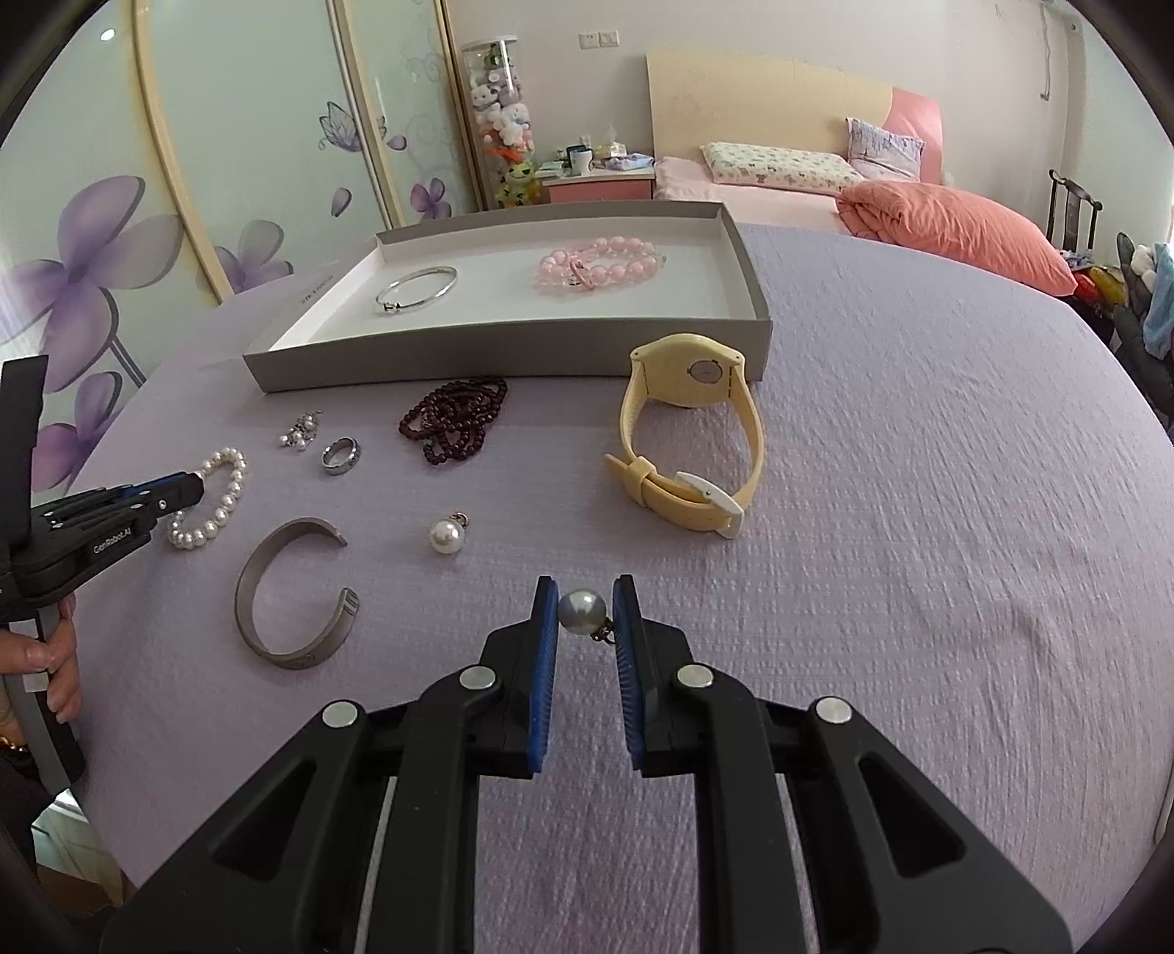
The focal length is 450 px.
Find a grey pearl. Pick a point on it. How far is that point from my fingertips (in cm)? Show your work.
Where the fingertips would meet: pixel (589, 601), depth ~ 12.9 cm
Grey pearl: pixel (580, 610), depth ~ 11.4 cm
Ahead = object depth - fingertip depth = 11.4 - 12.9 = -1.5 cm
Right of the fingertips ~ -0.2 cm
Down from the fingertips ~ -0.2 cm
Total distance = sqrt(ahead**2 + right**2 + down**2) = sqrt((-1.5)**2 + (-0.2)**2 + (-0.2)**2) = 1.5 cm
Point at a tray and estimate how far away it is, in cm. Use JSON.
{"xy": [499, 323], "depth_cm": 19.9}
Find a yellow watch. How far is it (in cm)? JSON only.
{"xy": [679, 369], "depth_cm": 17.7}
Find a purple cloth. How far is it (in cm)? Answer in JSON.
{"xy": [952, 555], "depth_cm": 13.4}
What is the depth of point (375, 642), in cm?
14.1
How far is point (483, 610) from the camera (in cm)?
14.7
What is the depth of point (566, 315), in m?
0.262
